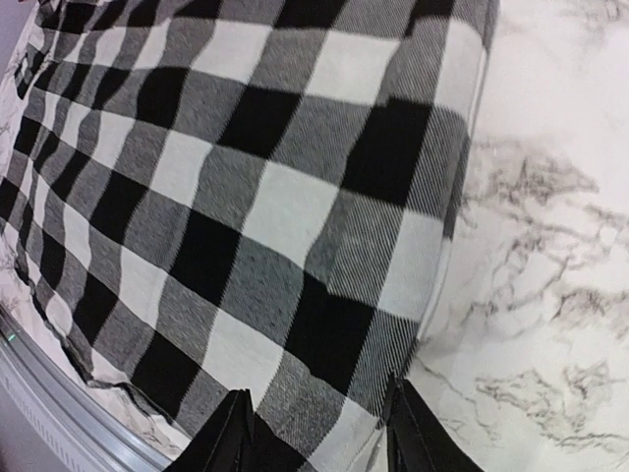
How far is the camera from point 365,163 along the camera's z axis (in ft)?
0.45

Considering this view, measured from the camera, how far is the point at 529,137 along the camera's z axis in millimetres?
123

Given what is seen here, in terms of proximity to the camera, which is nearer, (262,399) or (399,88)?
(399,88)

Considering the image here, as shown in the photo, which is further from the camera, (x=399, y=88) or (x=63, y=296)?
(x=63, y=296)

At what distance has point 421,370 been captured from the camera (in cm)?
13.3

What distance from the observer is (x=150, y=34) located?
213 mm

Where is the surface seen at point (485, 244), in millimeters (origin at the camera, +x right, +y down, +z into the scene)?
(75, 5, 128)

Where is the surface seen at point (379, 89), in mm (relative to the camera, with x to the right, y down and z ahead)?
(33, -64, 140)

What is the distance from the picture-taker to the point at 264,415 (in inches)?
5.87

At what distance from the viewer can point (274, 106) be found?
165 millimetres

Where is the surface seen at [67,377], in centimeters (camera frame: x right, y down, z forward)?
(-21.4, 12.9, 23.3)

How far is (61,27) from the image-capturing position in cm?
29.1

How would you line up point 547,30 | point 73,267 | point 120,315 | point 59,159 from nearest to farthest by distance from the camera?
point 547,30, point 120,315, point 73,267, point 59,159

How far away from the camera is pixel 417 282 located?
122 mm

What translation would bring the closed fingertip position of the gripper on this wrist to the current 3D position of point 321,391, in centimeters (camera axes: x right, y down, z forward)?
(0.6, 1.7, 4.3)

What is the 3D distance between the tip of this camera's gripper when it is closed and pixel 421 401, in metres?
0.03

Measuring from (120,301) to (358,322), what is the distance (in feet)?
0.51

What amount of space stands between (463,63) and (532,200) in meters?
0.06

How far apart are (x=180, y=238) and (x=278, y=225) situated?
62mm

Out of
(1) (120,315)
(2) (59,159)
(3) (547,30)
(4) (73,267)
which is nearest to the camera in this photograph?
(3) (547,30)

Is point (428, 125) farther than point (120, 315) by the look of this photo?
No

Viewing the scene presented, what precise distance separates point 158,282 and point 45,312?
6.16 inches

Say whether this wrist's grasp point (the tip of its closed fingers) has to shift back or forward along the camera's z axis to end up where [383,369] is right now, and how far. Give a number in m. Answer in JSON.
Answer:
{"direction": "forward", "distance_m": 0.030}

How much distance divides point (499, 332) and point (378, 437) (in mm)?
68

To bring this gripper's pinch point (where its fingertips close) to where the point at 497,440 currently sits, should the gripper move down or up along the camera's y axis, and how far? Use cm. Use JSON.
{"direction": "down", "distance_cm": 4.1}

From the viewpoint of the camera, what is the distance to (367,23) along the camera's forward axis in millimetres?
150

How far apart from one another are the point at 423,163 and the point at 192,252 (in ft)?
0.41
